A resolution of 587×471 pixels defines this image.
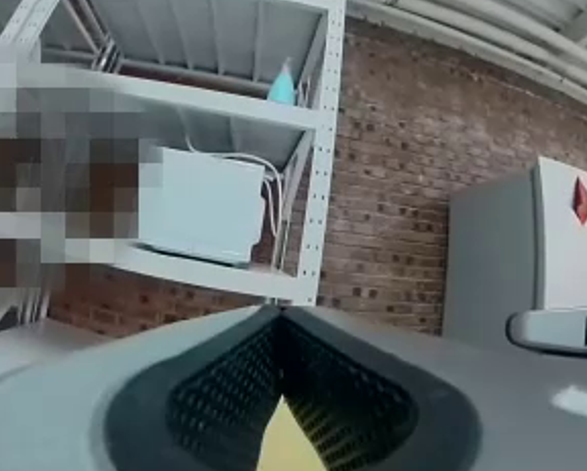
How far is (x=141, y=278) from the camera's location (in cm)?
124.3

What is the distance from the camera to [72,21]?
0.88 meters

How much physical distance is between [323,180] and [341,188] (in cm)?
73.4

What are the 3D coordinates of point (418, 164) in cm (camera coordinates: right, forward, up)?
(66.4, 153.2, 35.3)

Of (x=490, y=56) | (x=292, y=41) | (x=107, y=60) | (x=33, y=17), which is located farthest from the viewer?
(x=490, y=56)

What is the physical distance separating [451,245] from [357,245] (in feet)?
1.52

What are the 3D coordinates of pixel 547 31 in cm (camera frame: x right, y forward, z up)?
(157.5, 128.7, 110.9)

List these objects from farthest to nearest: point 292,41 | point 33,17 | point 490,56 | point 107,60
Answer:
1. point 490,56
2. point 107,60
3. point 292,41
4. point 33,17

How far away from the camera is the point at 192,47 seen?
106.6cm

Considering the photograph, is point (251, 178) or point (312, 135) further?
point (312, 135)

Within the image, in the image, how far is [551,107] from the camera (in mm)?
1806

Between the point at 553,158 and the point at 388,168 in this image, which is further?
the point at 553,158

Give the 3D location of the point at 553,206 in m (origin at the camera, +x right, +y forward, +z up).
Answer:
(0.940, 0.946, 0.052)

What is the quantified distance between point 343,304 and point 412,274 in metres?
0.38

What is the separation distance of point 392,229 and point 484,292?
500 millimetres

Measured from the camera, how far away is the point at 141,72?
121.4cm

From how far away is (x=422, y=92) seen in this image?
61.81 inches

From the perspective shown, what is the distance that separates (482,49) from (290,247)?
1799mm

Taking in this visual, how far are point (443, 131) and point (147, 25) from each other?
158.8cm

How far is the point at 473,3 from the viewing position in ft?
3.93

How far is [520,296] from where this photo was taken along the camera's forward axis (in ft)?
3.37

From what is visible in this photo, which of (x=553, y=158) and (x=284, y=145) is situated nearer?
(x=284, y=145)

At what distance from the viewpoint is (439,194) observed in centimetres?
154.7
